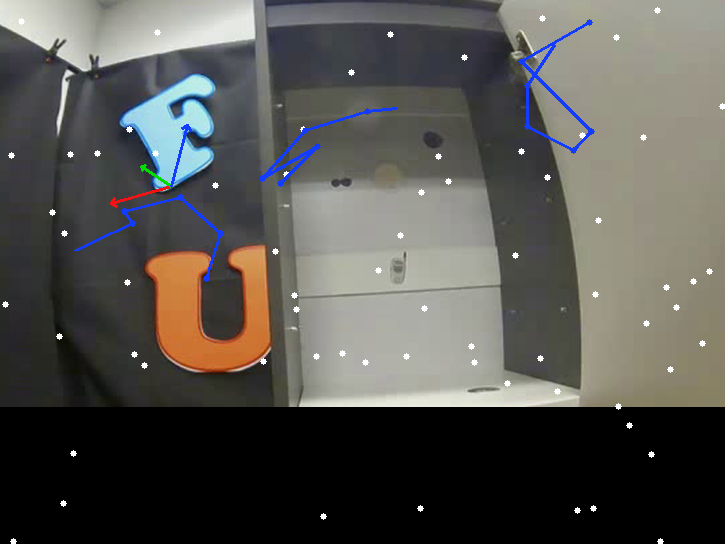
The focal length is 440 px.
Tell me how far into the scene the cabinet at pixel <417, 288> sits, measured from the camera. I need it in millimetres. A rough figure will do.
~694 mm

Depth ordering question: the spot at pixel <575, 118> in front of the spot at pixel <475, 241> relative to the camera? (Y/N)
Y

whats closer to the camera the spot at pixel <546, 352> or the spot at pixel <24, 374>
The spot at pixel <546, 352>

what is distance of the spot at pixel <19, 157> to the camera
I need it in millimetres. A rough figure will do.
~762 mm

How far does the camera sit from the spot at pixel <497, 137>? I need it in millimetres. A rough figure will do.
~694 mm

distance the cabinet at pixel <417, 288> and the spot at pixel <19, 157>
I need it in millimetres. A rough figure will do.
~918 mm

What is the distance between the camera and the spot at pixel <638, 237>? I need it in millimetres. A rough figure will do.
~357 mm

